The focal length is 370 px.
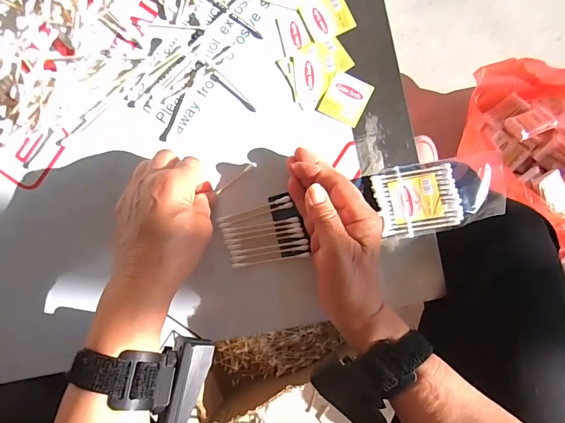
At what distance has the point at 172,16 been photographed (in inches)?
14.33

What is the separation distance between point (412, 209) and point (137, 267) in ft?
0.784

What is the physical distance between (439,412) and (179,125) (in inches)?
12.67

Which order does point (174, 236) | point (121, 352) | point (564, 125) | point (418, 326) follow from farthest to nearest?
point (564, 125) > point (418, 326) > point (174, 236) > point (121, 352)

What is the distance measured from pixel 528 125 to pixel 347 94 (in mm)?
525

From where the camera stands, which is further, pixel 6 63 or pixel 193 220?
pixel 6 63

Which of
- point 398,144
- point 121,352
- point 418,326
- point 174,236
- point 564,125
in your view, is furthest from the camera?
point 564,125

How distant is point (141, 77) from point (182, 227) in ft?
0.576

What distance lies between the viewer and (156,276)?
0.262 metres

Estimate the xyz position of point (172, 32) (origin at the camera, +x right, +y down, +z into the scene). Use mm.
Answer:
(-107, -174, 364)

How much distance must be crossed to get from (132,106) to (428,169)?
288 mm

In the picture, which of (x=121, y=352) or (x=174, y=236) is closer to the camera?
(x=121, y=352)

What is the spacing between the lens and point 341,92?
1.160 ft

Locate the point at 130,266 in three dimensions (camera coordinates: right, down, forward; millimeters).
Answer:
(-108, 39, 263)

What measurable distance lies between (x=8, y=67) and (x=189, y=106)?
0.175 m

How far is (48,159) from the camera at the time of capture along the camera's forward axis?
0.362 m

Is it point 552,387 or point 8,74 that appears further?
point 8,74

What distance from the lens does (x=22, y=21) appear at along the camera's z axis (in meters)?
0.352

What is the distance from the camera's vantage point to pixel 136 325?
250 mm

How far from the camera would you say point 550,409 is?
0.270 metres

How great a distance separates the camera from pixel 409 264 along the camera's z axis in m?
0.345

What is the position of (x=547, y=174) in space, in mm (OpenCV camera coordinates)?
(487, -67, 668)

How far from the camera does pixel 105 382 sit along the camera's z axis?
227 mm
